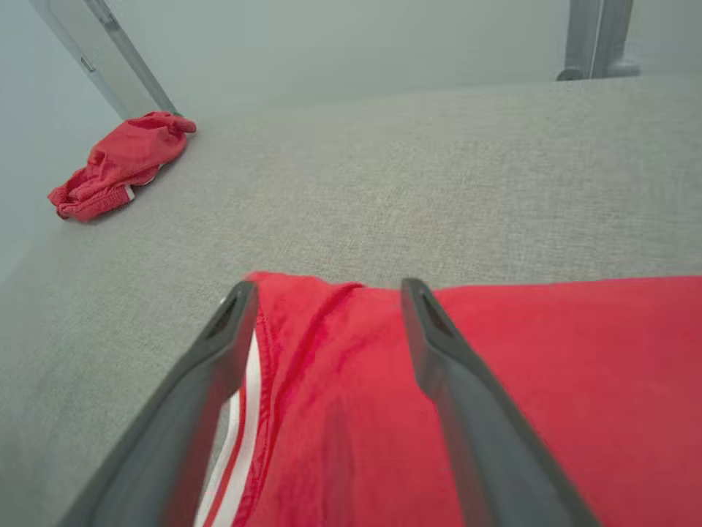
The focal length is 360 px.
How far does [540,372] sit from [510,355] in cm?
1.2

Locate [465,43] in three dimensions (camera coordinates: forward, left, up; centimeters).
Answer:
(59.1, -18.3, 35.4)

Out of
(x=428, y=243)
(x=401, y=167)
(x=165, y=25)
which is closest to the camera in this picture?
(x=428, y=243)

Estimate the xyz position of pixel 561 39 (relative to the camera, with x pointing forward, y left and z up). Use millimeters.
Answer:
(540, -305, 325)

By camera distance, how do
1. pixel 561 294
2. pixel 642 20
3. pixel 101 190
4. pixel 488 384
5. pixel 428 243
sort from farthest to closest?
pixel 642 20
pixel 101 190
pixel 428 243
pixel 561 294
pixel 488 384

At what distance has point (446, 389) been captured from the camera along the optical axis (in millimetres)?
77

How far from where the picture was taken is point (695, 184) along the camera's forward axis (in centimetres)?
21.4

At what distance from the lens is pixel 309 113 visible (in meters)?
0.424

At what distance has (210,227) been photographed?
1.065ft

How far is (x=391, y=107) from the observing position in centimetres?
37.7

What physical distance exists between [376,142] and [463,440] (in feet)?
0.995

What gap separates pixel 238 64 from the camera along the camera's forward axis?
788 mm

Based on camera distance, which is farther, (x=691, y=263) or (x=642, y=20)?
(x=642, y=20)

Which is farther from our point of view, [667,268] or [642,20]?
[642,20]

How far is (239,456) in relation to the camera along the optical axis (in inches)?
6.27

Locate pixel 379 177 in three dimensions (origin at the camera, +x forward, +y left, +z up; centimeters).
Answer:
(29.6, -2.3, 7.0)

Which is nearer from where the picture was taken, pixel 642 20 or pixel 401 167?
pixel 401 167

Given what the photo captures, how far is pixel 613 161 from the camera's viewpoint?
0.791 ft

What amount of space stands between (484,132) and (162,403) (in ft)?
0.993

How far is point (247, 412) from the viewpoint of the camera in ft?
0.549

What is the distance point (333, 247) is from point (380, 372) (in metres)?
0.120

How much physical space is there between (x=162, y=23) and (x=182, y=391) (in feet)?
3.279

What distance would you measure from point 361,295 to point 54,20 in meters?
1.043
